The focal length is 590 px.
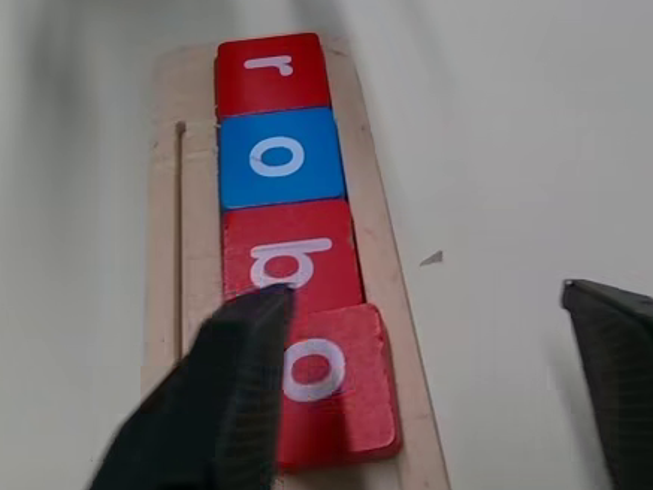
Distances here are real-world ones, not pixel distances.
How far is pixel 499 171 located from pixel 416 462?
0.085m

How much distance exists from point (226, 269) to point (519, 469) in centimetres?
7.7

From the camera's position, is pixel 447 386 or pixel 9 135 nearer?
pixel 447 386

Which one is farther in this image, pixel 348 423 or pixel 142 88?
pixel 142 88

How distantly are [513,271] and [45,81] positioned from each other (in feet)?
0.508

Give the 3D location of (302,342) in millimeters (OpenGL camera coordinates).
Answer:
(-5, -20, -125)

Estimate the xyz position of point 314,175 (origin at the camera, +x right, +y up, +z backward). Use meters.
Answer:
(-0.003, 0.017, -0.148)

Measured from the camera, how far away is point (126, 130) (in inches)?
7.04

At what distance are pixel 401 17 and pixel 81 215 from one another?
119mm

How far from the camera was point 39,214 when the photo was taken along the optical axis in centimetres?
16.6

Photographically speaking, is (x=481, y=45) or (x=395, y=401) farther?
(x=481, y=45)

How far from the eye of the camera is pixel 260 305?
9.7 cm

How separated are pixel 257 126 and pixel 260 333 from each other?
0.276 ft

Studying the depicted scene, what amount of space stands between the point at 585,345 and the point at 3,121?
0.575 ft

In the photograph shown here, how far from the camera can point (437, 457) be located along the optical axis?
0.386 feet

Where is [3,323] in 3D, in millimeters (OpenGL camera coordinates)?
(-78, -19, -150)

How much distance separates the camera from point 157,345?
136mm

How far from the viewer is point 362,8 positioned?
0.658ft

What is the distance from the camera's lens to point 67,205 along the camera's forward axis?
166 millimetres

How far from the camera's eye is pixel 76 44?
202 millimetres

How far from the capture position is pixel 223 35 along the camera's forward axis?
0.199m
